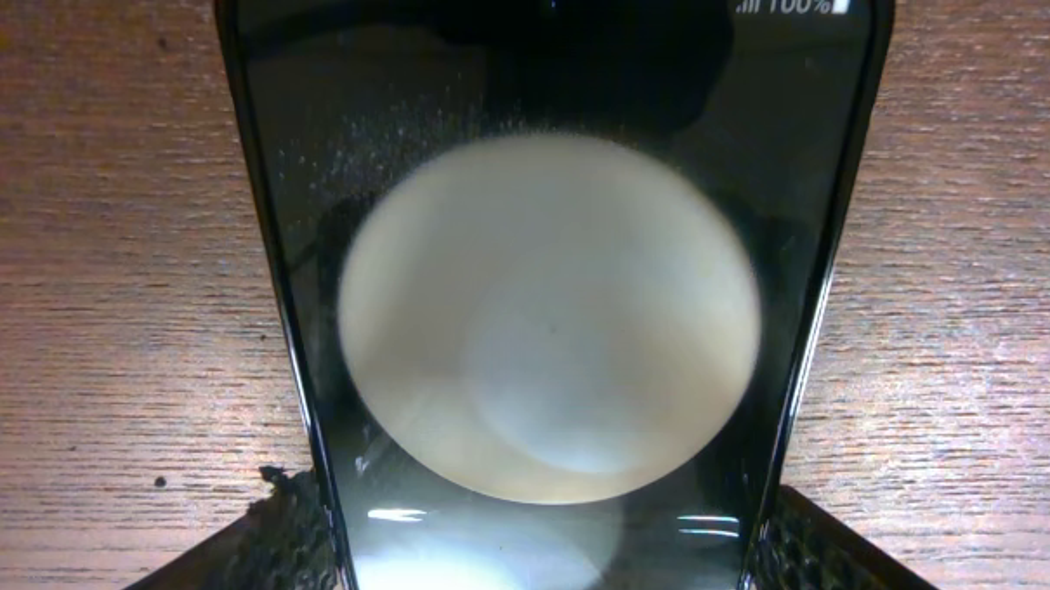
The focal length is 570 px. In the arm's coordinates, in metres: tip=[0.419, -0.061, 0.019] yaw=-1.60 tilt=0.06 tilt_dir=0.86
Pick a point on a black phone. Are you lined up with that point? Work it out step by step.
Black phone: pixel (464, 544)
Where the gripper would land: (550, 512)
Gap right in the picture ≈ -0.014 m
Gap up in the picture ≈ 0.000 m
Picture right, in the arm's axes = (cos(yaw), sin(yaw)) = (cos(-1.60), sin(-1.60)) = (-0.029, -1.000)
Picture up, in the arm's axes = (-sin(yaw), cos(yaw)) = (1.000, -0.029)
Move = gap right · picture right + gap up · picture up = -0.014 · (-0.029, -1.000) + 0.000 · (1.000, -0.029) = (0.000, 0.014) m
Goal = tip + move = (0.419, -0.061) + (0.000, 0.014) = (0.419, -0.047) m
Length of the move = √(0.000² + 0.014²) = 0.014 m
Lined up (within 0.02 m)? 0.014 < 0.02, so yes
